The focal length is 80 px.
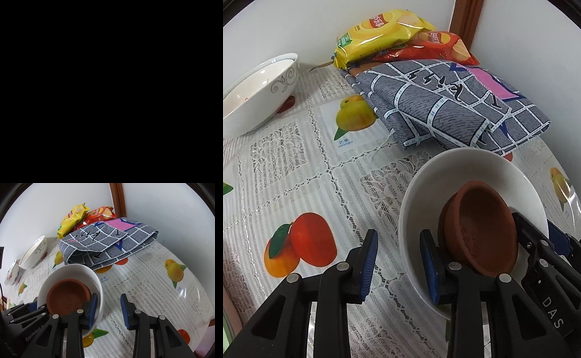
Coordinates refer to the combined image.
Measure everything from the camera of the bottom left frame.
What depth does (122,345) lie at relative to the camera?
97 mm

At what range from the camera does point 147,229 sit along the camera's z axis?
0.18 m

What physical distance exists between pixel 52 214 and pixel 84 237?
11.85 inches

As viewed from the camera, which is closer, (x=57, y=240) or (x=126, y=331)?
(x=126, y=331)

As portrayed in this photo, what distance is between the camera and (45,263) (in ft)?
0.81

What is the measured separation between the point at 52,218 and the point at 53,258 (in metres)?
0.26

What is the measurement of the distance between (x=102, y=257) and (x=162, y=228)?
314 millimetres

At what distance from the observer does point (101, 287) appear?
9.8 cm

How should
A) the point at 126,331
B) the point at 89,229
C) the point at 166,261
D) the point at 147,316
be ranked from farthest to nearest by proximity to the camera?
1. the point at 89,229
2. the point at 166,261
3. the point at 126,331
4. the point at 147,316

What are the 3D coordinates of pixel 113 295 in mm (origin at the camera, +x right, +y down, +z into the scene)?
(8, 39, 150)

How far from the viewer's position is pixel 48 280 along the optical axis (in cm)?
12.2

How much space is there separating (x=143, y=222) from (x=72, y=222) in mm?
346

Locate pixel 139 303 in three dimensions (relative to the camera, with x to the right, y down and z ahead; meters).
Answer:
(0.054, 0.050, 0.134)

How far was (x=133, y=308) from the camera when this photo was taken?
0.08 metres

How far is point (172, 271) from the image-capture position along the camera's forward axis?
0.15 meters

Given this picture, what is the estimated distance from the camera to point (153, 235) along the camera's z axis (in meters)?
0.18

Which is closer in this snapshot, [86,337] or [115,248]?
[86,337]
